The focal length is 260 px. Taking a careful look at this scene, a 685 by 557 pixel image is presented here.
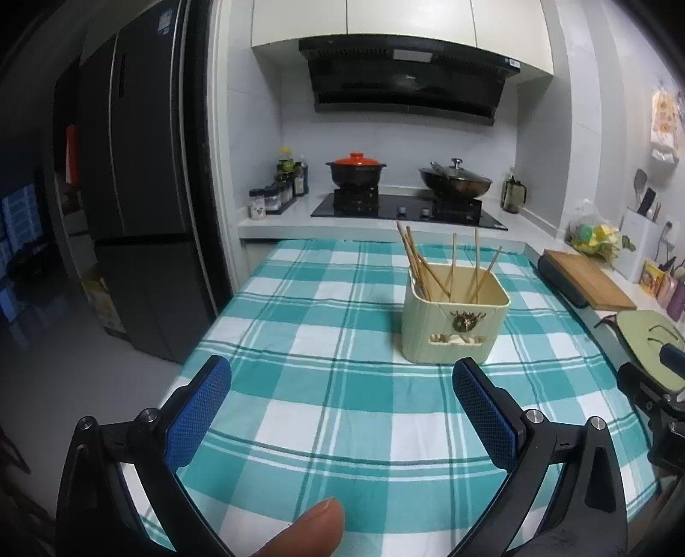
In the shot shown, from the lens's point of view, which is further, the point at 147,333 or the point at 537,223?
the point at 147,333

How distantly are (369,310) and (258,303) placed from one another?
0.242 meters

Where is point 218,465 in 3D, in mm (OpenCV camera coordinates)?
(-154, 230, 251)

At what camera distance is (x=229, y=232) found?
0.837 m

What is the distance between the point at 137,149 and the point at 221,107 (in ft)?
1.376

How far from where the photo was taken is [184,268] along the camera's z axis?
923mm

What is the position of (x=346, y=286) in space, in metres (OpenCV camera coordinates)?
(0.014, 0.005, 0.628)

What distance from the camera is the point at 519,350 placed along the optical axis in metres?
0.414

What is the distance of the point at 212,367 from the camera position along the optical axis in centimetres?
9.4

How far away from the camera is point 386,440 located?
0.972 feet

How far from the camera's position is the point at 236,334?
475 millimetres

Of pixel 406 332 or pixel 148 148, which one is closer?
pixel 406 332

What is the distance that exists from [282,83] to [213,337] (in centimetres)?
128.9

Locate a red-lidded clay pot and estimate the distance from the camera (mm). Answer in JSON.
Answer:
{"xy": [356, 169], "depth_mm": 956}

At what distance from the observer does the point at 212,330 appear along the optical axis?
0.481 metres

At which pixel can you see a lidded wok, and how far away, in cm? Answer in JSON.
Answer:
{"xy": [454, 180], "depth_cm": 86.6}

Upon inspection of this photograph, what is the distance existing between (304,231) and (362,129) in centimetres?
70.9

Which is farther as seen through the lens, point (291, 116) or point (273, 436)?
point (291, 116)

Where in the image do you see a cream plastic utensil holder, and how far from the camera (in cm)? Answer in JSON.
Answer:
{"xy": [454, 323], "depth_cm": 35.8}

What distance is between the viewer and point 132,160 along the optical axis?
722mm
